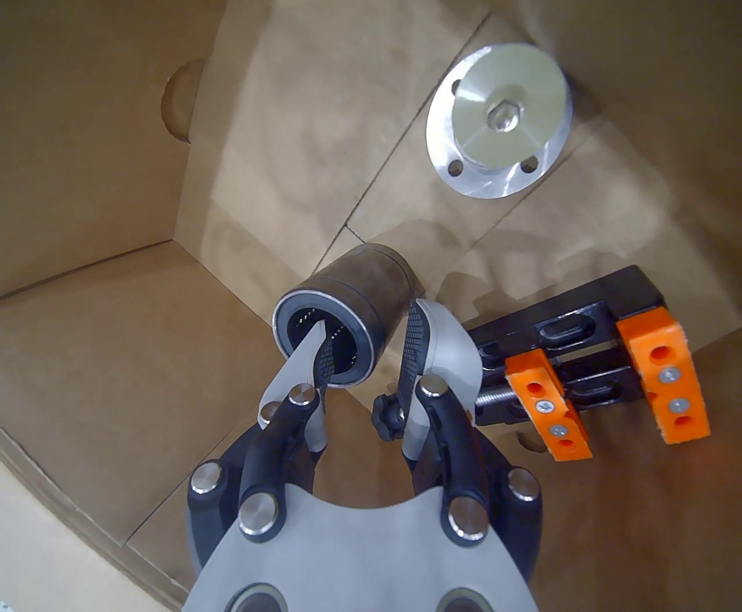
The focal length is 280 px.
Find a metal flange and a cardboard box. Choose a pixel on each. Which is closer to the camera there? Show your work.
Metal flange: pixel (498, 122), depth ≈ 10.7 cm
Cardboard box: pixel (86, 175), depth ≈ 13.3 cm
Depths: 10.7 < 13.3
Answer: metal flange
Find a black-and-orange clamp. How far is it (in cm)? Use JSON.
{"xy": [586, 370], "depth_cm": 13.6}
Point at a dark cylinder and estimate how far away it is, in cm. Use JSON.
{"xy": [348, 308], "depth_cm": 11.3}
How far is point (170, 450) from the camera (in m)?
0.148
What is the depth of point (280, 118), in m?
0.149
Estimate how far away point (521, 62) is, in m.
0.095
